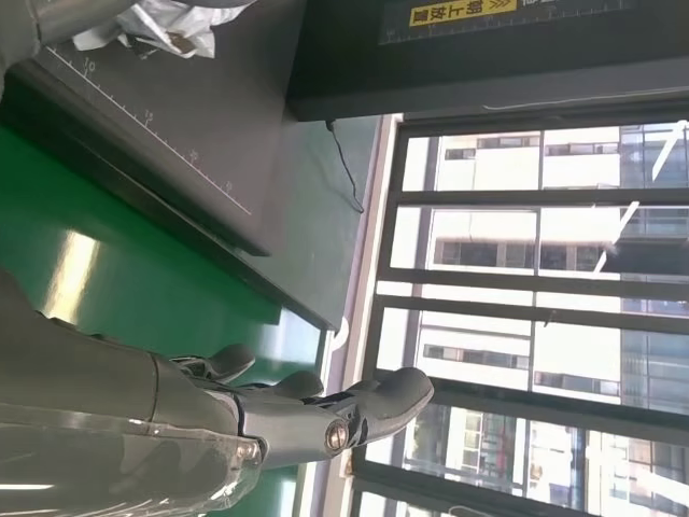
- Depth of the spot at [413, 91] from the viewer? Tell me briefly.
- The depth is 38.9 centimetres.
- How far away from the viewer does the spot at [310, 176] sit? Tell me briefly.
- It's about 52.5 centimetres away.
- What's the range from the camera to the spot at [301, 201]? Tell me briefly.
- The depth is 51.5 centimetres.
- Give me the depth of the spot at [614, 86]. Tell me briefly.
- Looks like 35.3 centimetres.
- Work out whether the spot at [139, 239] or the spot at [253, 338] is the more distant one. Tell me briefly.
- The more distant is the spot at [253, 338].
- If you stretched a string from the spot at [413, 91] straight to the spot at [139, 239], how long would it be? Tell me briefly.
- My estimate is 25.9 centimetres.
